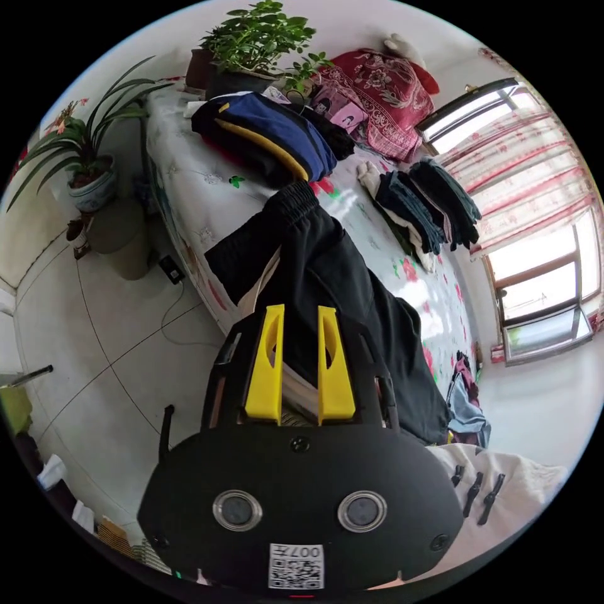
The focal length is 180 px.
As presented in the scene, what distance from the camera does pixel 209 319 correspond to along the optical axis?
0.919 m

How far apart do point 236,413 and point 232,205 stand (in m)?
0.322

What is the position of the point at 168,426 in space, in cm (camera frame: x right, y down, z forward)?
(-62.3, 54.3, 55.1)

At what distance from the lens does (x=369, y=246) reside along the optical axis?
490 mm

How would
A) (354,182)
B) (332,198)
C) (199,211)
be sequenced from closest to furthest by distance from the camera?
(199,211), (332,198), (354,182)

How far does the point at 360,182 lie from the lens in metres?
0.604

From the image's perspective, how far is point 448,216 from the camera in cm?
49.2

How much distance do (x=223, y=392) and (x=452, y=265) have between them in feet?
7.215

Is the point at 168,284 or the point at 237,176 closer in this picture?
the point at 237,176

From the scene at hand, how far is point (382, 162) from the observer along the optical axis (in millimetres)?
1027

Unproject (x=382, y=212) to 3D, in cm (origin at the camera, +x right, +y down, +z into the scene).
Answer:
(31.8, -38.6, 62.3)

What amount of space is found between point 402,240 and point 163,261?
122.7cm

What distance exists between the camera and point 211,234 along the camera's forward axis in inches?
10.10

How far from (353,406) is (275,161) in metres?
0.373

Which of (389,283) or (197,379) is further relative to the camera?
(197,379)

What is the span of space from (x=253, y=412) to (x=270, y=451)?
19 mm

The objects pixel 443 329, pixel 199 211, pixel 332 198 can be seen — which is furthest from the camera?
pixel 443 329

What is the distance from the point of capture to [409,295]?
1.925 feet

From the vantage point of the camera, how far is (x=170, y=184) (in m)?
0.254

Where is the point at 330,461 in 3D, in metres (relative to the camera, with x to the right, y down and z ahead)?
(0.008, 0.047, 0.042)

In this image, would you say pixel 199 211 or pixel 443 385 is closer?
pixel 199 211

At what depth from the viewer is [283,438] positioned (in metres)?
0.048

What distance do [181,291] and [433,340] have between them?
131.7 cm
